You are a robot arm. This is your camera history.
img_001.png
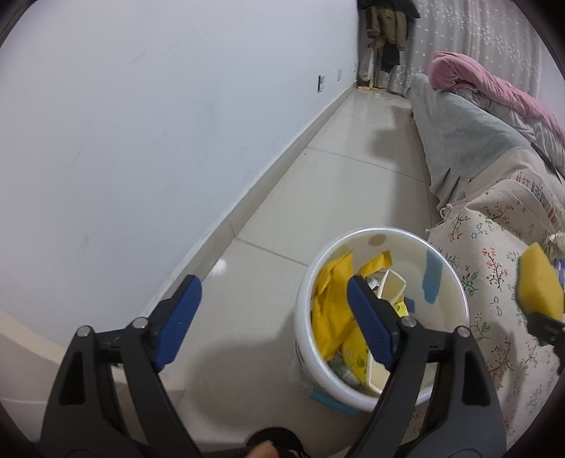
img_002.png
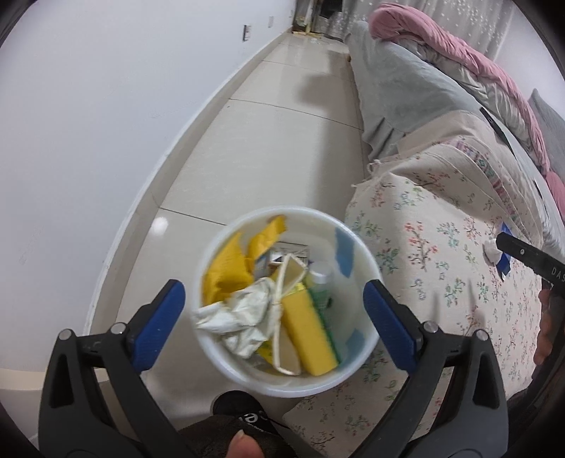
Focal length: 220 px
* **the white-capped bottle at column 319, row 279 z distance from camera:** 9.8 in
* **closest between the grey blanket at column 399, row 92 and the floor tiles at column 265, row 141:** the grey blanket
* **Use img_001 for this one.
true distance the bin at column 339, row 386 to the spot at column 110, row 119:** 14.7 in
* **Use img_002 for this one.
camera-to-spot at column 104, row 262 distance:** 13.9 in
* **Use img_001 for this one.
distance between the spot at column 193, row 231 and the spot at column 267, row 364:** 12.8 in
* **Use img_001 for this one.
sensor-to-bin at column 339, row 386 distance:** 4.5 in
